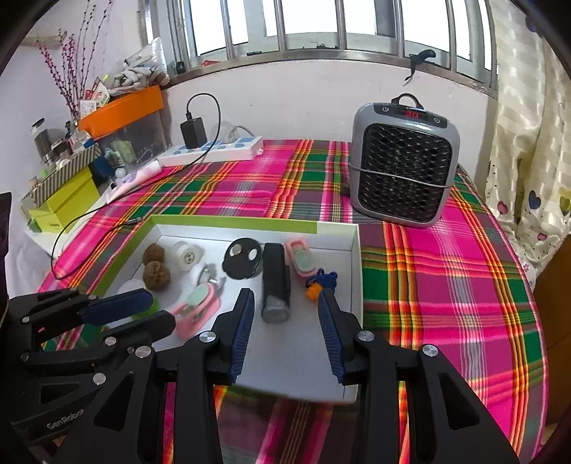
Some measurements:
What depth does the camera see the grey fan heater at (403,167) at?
18.6 centimeters
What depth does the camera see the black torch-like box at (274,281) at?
16.4 centimeters
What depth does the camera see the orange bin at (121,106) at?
34.6 centimeters
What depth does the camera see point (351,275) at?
19.0 centimeters
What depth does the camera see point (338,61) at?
36.2 centimeters
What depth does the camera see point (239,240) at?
20.5 centimeters
